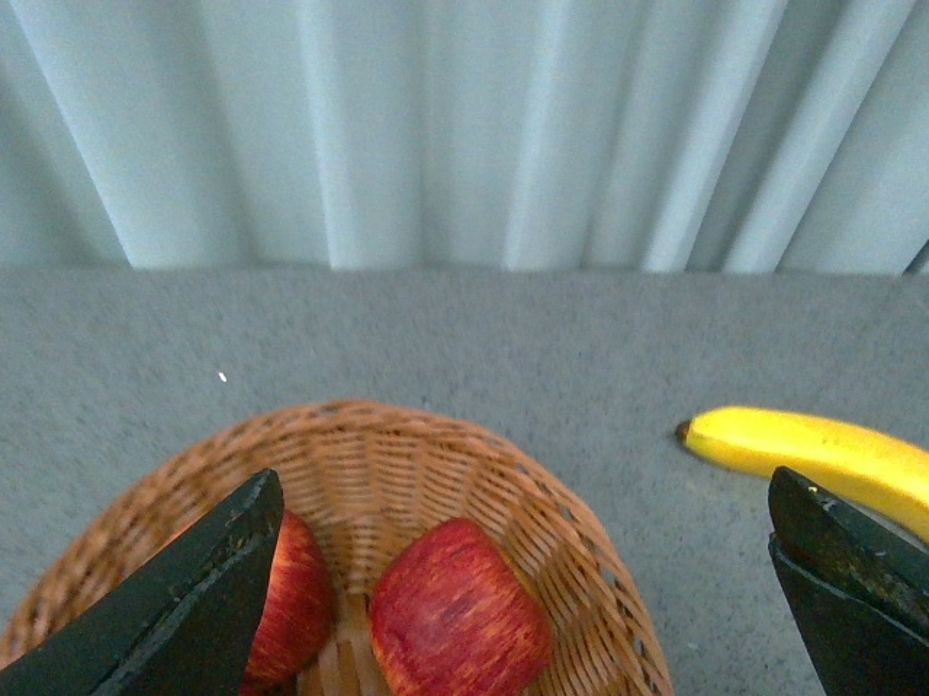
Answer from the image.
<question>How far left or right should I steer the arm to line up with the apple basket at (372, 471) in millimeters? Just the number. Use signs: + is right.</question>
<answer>-54</answer>
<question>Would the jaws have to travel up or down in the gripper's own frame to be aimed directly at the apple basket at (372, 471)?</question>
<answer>down</answer>
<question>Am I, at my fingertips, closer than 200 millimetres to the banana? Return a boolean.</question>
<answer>False</answer>
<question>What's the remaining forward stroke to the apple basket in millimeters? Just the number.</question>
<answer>140</answer>
